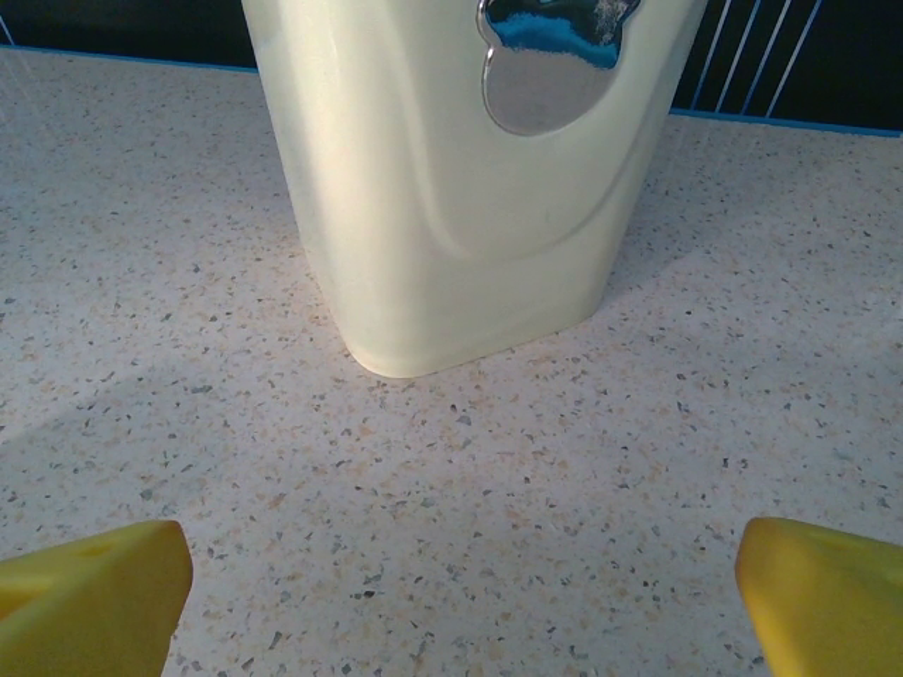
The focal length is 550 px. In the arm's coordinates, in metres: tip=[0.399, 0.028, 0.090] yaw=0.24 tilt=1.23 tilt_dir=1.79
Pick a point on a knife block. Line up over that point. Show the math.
Knife block: pixel (452, 212)
Where the gripper would land: (447, 673)
Gap right in the picture: about -0.002 m
Gap up in the picture: about 0.101 m
Picture right, in the arm's axes = (cos(yaw), sin(yaw)) = (cos(0.24), sin(0.24)) = (0.971, 0.238)
Picture up, in the arm's axes = (-sin(yaw), cos(yaw)) = (-0.238, 0.971)
Move = gap right * picture right + gap up * picture up = -0.002 * (0.971, 0.238) + 0.101 * (-0.238, 0.971) = (-0.026, 0.098) m
New position = tip + move = (0.399, 0.028) + (-0.026, 0.098) = (0.373, 0.126) m
Length of the move = sqrt((-0.026)^2 + 0.098^2) = 0.101 m
Lined up to begin with (within 0.02 m)? 0.101 >= 0.02, so no
